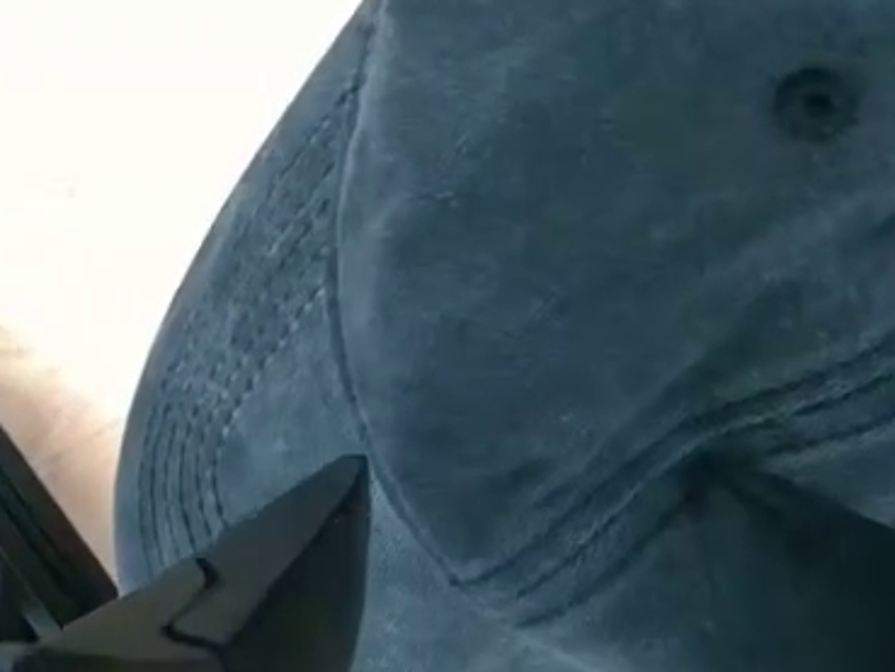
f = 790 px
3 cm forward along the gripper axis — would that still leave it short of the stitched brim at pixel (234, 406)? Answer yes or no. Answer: No
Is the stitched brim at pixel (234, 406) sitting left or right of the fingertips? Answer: Left
